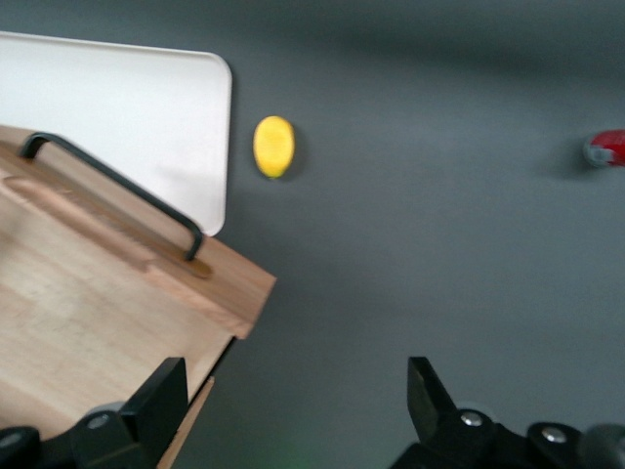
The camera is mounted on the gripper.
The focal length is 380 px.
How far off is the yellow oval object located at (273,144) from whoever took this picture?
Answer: approximately 21 in
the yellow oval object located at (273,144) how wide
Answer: approximately 2 in
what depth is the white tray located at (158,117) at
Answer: approximately 22 in
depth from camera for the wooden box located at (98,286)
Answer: approximately 15 in
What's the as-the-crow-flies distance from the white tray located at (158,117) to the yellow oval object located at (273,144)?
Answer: approximately 7 in
